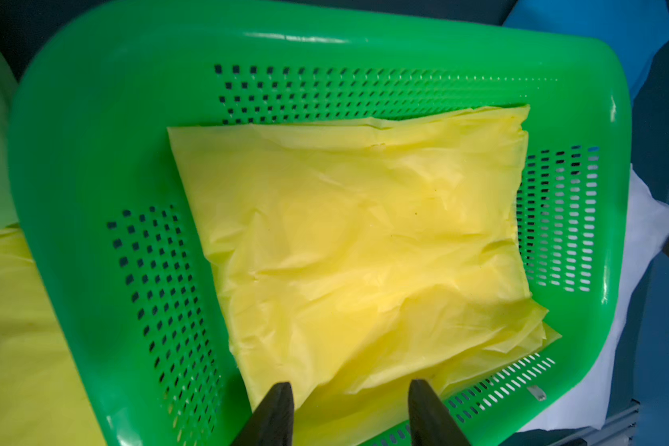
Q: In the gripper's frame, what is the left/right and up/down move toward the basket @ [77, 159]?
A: Left by 0.103 meters; up by 0.061 meters
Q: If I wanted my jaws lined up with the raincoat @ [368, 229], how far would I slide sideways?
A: Right by 0.011 meters
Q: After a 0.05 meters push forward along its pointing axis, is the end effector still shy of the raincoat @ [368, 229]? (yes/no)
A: Yes
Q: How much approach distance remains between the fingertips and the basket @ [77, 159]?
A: 0.036 meters
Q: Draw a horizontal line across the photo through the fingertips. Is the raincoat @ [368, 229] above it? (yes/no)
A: Yes
